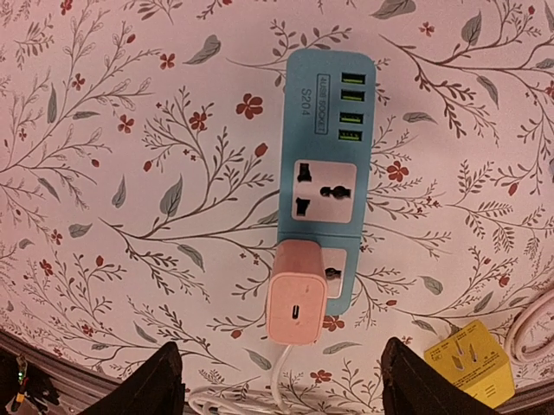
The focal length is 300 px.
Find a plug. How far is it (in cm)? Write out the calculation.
Position in the image: (297, 296)
Edge pixels: (269, 290), (327, 294)
Apparent span = √((327 - 269)² + (294 - 290)²) = 58 px
True span ≈ 2.6 cm
Distance from the camera = focal length × true span / apparent span = 300 × 2.6 / 58 = 13.4 cm
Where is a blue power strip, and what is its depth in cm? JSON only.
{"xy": [330, 90], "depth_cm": 14.7}
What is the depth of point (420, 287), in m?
0.203
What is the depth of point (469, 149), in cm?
17.5
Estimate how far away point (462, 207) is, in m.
0.185
